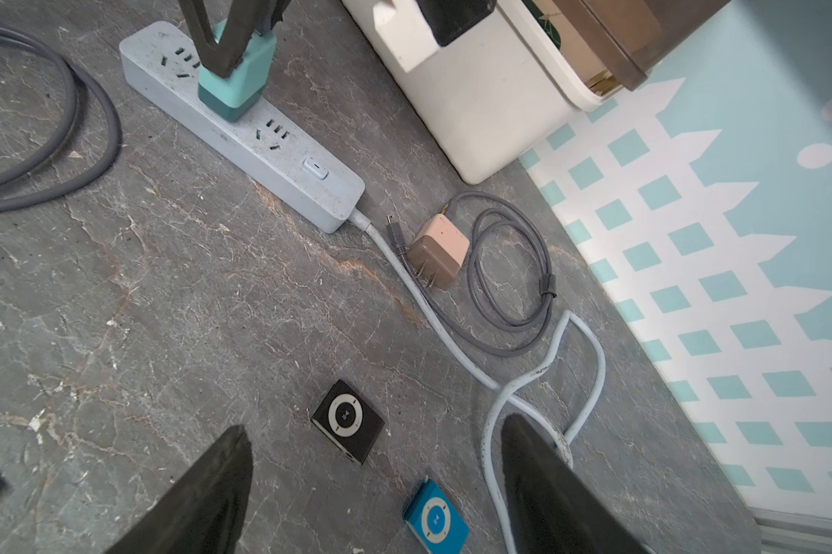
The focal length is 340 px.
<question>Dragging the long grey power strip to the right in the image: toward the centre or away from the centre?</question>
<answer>toward the centre</answer>
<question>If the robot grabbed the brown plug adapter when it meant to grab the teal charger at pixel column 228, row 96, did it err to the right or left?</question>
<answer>right</answer>
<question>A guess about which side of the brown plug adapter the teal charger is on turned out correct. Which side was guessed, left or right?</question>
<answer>left</answer>
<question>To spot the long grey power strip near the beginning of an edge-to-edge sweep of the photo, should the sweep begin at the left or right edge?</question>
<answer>left</answer>
